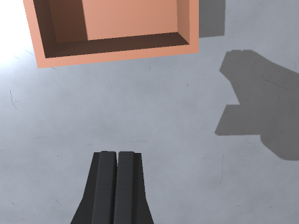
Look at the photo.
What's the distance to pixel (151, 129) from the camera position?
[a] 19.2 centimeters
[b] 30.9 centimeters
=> [b] 30.9 centimeters
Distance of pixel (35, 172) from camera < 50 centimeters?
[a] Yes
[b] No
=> [a] Yes
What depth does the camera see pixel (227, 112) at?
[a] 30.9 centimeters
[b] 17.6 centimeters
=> [a] 30.9 centimeters
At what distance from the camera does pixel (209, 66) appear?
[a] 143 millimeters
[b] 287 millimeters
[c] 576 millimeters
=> [b] 287 millimeters
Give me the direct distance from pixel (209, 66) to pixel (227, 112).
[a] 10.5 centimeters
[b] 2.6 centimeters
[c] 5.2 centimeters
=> [c] 5.2 centimeters
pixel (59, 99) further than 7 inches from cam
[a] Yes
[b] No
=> [a] Yes
